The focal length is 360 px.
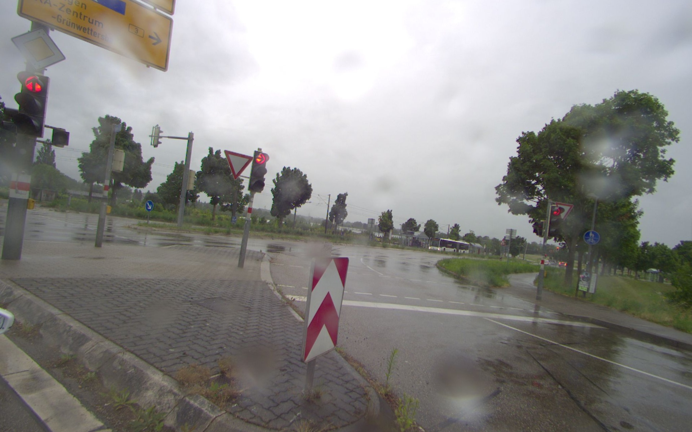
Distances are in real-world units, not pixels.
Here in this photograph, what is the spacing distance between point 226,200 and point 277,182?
1467cm

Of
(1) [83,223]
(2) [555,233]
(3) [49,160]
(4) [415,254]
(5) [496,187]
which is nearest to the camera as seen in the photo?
(3) [49,160]

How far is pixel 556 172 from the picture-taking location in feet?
54.8

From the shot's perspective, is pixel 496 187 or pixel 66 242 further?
pixel 496 187

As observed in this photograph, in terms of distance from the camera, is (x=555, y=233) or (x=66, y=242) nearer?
(x=66, y=242)

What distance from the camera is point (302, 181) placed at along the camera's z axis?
50.5 metres

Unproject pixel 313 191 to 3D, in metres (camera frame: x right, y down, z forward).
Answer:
(-4.98, -4.74, 51.08)

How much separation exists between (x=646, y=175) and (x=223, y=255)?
19477 mm

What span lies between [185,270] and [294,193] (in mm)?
41248

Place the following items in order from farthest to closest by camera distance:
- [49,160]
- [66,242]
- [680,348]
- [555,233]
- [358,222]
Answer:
[555,233]
[66,242]
[680,348]
[49,160]
[358,222]

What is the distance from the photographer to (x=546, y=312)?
11.0 meters

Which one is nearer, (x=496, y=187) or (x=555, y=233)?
(x=555, y=233)

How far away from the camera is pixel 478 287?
15552 mm

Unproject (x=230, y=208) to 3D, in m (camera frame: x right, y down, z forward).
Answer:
(-20.37, -2.77, 61.69)

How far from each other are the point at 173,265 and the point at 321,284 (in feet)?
12.5

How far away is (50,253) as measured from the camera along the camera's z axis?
26.5ft

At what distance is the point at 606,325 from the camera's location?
32.6ft

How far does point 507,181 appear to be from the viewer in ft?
71.1

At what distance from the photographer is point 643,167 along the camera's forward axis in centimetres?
1689

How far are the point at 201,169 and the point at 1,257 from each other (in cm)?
3956

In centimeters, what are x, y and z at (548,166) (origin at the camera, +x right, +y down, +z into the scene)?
(956, -271, 1689)

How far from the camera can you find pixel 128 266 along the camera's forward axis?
7.85 m

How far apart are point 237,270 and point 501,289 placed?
37.0 feet
